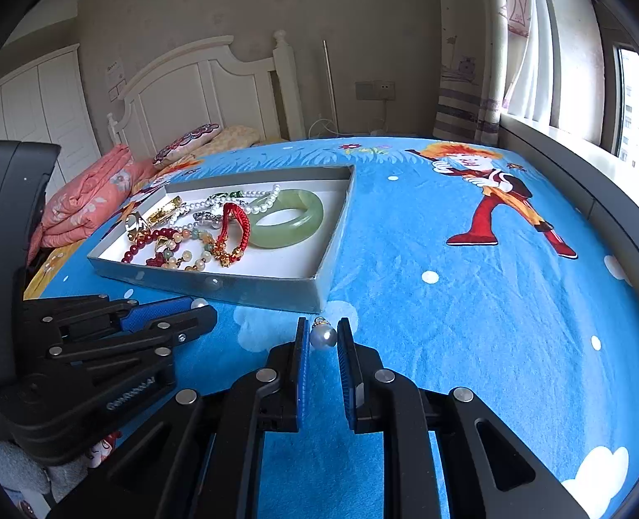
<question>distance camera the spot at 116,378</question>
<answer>6.5 centimetres</answer>
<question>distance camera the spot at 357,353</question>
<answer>9.0 centimetres</answer>
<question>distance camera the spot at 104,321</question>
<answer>11.2 centimetres</answer>
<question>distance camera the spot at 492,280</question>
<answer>15.4 centimetres</answer>
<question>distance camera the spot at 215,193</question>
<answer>31.4 centimetres</answer>
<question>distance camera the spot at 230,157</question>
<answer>47.8 centimetres</answer>
